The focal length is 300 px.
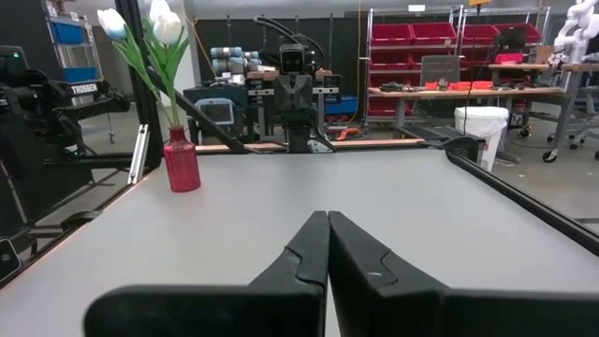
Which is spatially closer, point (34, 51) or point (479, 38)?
point (34, 51)

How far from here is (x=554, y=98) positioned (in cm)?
308.2

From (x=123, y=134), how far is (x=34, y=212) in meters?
2.247

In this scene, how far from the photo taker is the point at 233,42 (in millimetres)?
4616

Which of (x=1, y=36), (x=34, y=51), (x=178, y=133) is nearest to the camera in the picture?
(x=178, y=133)

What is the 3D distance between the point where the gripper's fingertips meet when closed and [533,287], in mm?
339

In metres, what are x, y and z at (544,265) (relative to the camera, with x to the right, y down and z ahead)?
(0.290, 0.113, 0.358)

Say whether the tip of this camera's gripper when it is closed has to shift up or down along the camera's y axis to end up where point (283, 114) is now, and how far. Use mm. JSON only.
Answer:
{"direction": "up", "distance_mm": 152}

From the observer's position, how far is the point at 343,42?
176.20 inches

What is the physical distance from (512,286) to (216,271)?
33.4 centimetres

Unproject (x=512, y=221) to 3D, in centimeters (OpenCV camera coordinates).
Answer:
(31.9, 7.7, 45.2)

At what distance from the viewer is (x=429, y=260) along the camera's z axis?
0.371 m

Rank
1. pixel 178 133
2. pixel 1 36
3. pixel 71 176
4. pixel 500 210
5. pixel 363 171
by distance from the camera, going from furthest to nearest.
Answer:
pixel 71 176 > pixel 1 36 > pixel 363 171 > pixel 178 133 > pixel 500 210

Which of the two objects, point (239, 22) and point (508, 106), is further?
point (239, 22)

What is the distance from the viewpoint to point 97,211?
527 millimetres

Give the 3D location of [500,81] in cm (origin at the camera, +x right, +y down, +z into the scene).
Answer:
(242.6, -108.1, 365.4)

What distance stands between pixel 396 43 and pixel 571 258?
443.6 cm

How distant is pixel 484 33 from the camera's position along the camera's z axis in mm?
4215

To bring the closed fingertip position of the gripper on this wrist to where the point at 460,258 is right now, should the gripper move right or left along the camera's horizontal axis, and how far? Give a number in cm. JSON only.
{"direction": "right", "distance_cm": 18.7}

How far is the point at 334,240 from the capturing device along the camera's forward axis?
0.084 meters

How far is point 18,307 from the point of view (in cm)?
32.1

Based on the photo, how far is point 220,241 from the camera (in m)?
0.423

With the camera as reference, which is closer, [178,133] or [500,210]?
[500,210]

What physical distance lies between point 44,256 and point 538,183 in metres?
3.399

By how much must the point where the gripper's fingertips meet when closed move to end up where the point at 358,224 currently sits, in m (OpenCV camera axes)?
(0.077, 0.063, 0.349)

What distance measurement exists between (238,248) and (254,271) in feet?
0.180

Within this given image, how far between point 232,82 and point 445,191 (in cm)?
242.6
